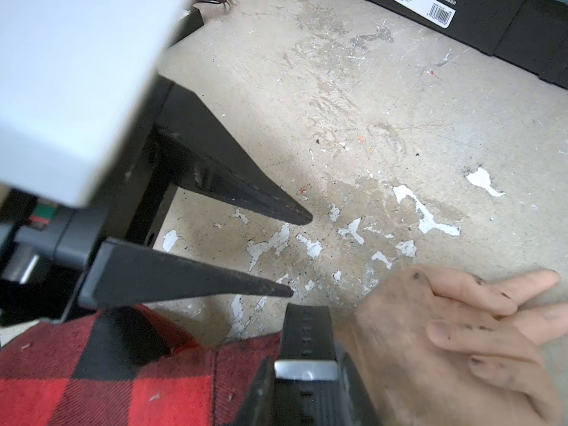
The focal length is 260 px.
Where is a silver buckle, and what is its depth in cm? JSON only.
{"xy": [305, 369], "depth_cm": 8.7}
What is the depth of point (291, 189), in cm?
23.2
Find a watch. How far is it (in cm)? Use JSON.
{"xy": [307, 339], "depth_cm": 10.1}
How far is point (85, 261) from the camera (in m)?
0.081
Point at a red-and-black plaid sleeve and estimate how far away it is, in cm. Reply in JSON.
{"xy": [98, 389], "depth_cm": 10.5}
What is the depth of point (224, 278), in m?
0.104
